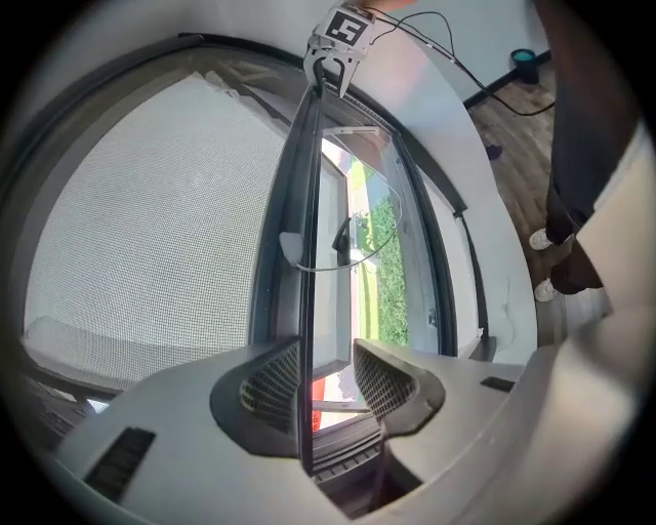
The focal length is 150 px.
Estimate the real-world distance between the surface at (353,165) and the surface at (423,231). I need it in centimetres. 54 cm
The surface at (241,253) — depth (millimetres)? 307 mm
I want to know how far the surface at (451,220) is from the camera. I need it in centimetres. 86 cm
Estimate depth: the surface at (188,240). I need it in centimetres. 23 cm
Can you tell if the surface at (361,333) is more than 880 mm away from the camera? no
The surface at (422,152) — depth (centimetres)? 56 cm
